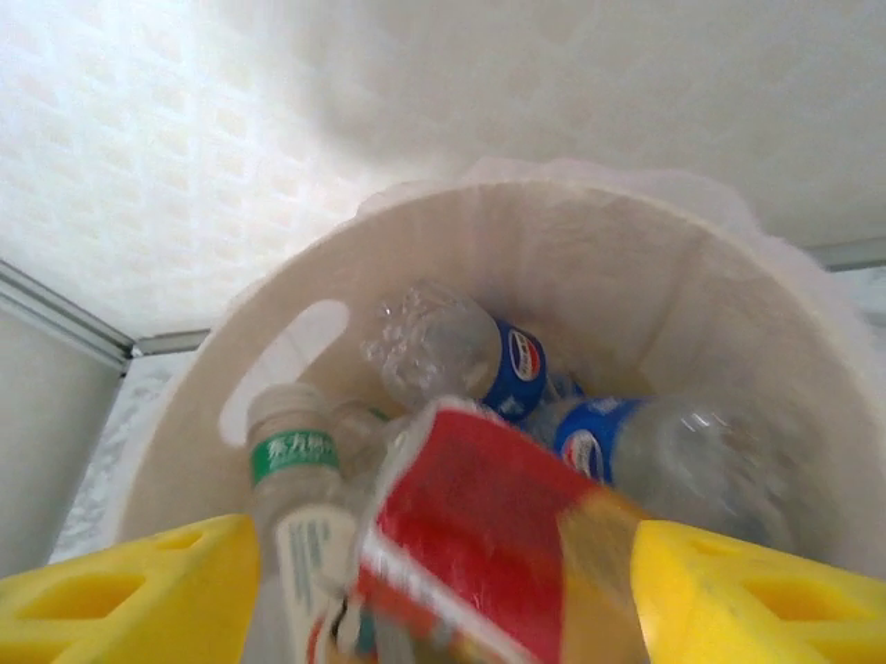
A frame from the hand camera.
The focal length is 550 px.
1. Moving the bottle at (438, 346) horizontally to reach the bin at (598, 255): right or left?
right
2. To land on the bin at (598, 255), should the blue label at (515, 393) move up or down on screen?
up
3. Are the fingertips left or right of the blue label from this viewpoint?
left
